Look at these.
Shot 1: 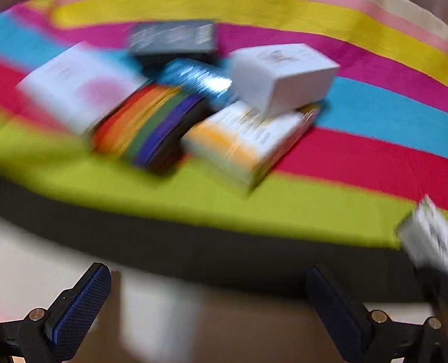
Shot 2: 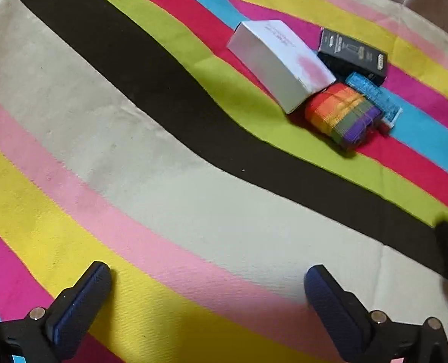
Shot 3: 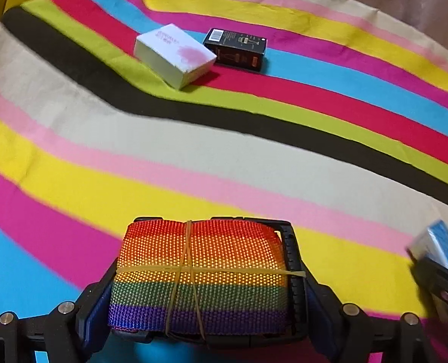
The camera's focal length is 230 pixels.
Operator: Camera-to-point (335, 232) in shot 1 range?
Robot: 12.7 centimetres
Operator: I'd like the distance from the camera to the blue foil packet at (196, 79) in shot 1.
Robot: 16.5 centimetres
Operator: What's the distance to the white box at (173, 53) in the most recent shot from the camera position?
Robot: 25.0 centimetres
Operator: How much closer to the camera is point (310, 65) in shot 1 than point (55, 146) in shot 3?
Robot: 5.0 centimetres
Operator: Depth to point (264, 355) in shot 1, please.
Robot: 8.5 centimetres
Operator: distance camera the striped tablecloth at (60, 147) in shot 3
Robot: 18.7 centimetres
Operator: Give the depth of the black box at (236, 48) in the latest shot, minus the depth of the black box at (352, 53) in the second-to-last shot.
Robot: 8.6 centimetres
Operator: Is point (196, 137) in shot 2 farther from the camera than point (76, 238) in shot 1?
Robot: Yes
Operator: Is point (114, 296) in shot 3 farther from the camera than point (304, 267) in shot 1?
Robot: No
